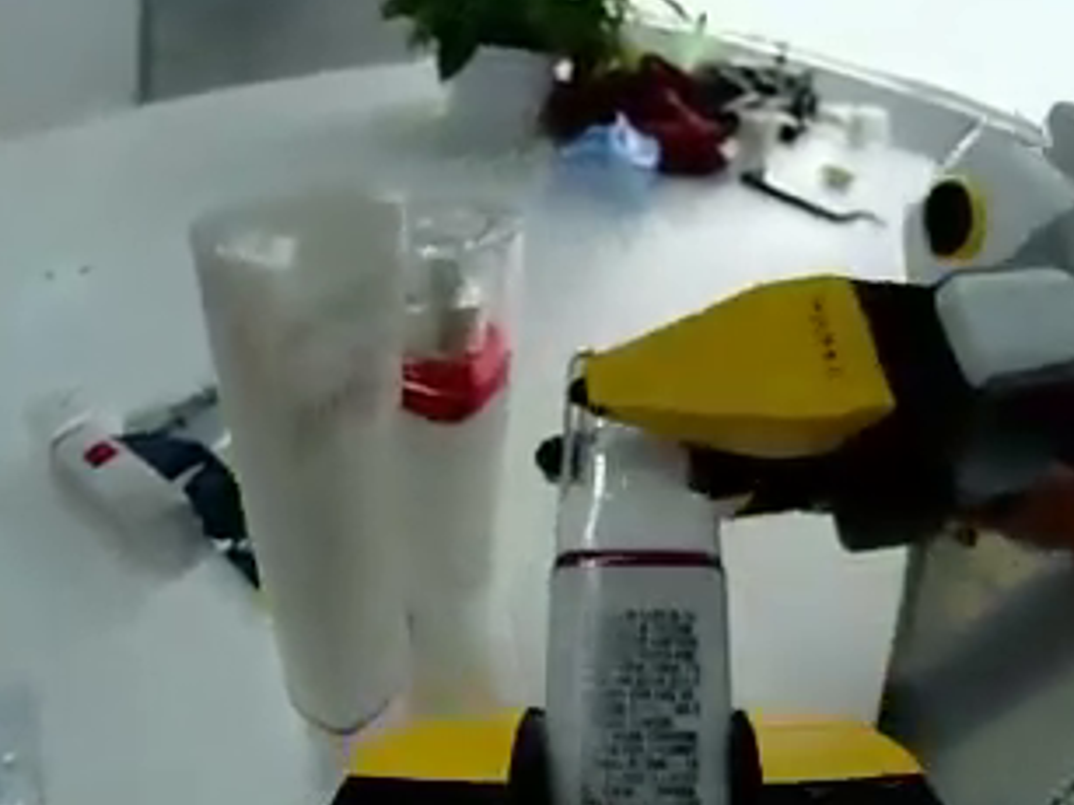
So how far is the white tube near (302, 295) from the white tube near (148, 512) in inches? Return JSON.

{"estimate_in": 8.2}

